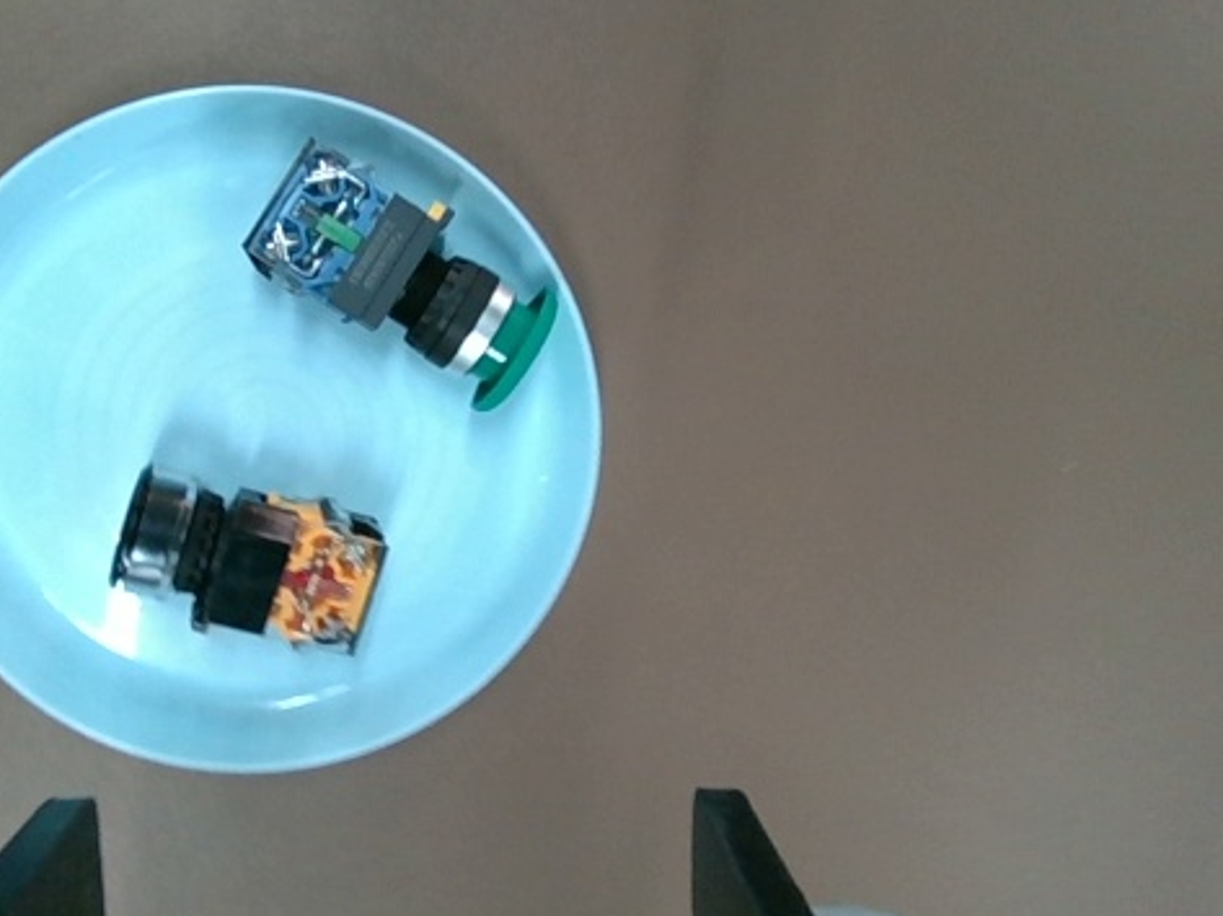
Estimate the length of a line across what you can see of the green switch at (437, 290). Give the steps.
Actual size ≈ 7.7 cm
Edge pixels: (276, 191), (538, 353)
Size in the image = √((538 - 276)² + (353 - 191)²) = 308 px
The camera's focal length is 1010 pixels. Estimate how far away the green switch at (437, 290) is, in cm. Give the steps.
Distance from the camera = focal length × actual size / size in the image = 1010 × 7.7 / 308 = 25.2 cm
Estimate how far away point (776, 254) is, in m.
0.302
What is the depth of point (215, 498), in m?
0.265
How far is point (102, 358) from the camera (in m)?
0.272
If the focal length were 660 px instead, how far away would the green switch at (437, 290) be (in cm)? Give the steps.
Distance from the camera = focal length × actual size / size in the image = 660 × 7.7 / 308 = 16.5 cm
